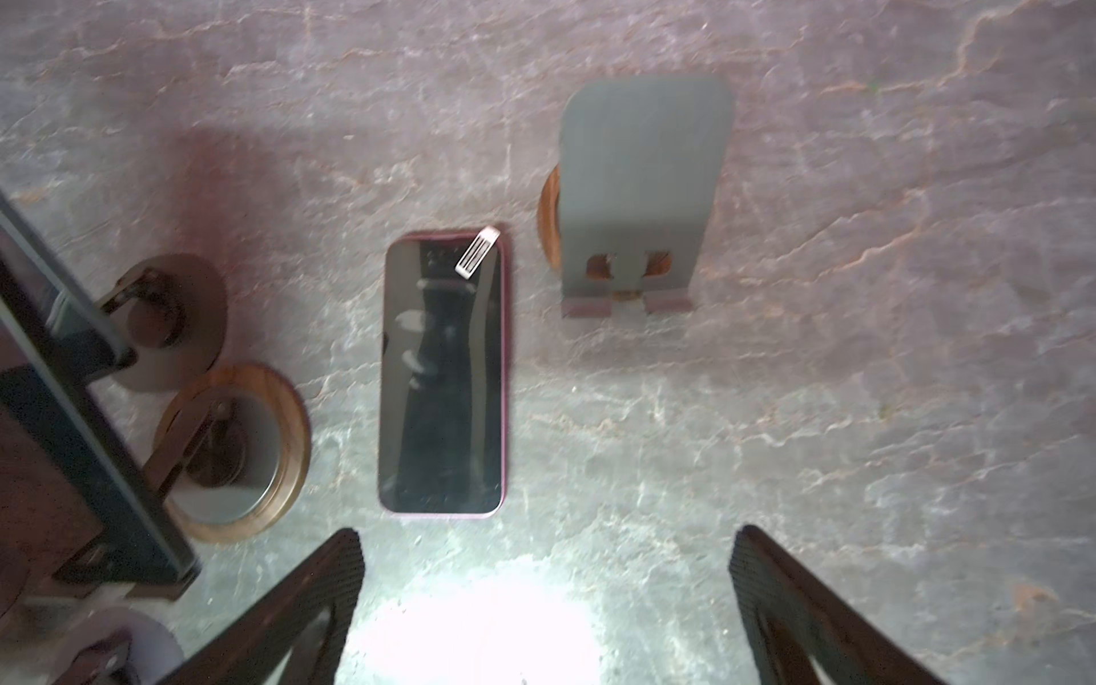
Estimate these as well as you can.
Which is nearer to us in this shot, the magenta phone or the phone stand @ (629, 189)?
phone stand
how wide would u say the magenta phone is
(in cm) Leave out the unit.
7.1
